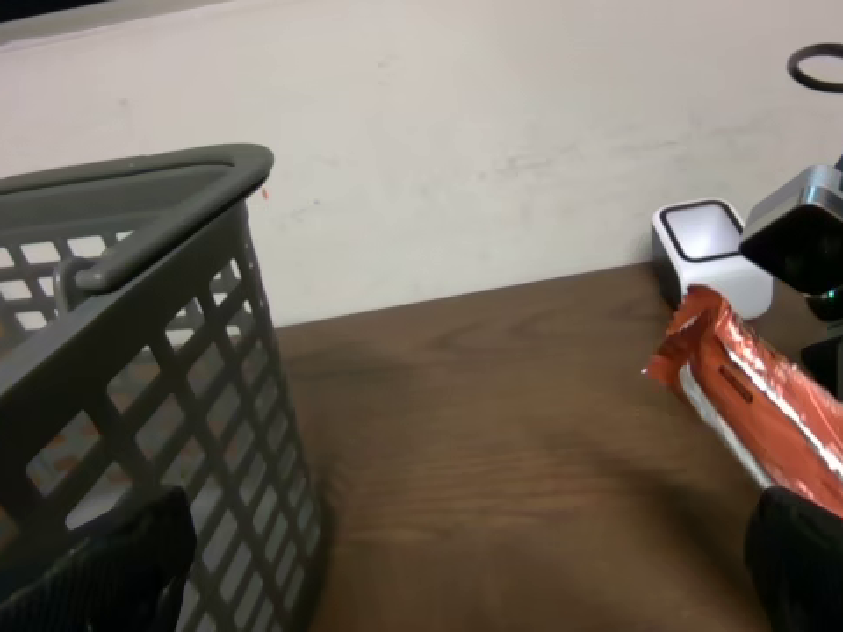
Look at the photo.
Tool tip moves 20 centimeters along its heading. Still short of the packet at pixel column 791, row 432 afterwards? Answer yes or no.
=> no
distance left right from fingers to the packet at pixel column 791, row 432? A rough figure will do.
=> Approximately 4 inches to the right.
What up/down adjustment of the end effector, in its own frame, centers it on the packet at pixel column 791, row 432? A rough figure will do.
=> Shift 2 inches down.
